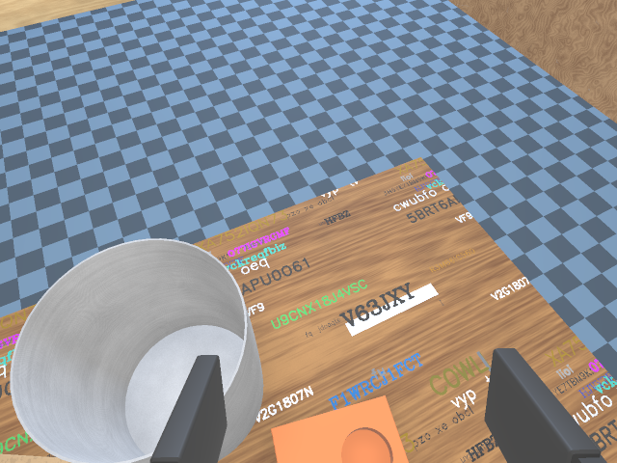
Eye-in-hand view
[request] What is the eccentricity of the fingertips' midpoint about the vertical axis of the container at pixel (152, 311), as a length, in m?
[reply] 0.106 meters.
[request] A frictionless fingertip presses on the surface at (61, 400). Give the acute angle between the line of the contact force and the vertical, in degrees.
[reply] 89 degrees.
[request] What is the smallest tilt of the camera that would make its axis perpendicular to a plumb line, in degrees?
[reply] 57 degrees.
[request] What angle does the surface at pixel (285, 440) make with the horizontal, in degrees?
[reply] 0 degrees.
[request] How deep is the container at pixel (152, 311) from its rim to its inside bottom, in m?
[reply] 0.123 meters.
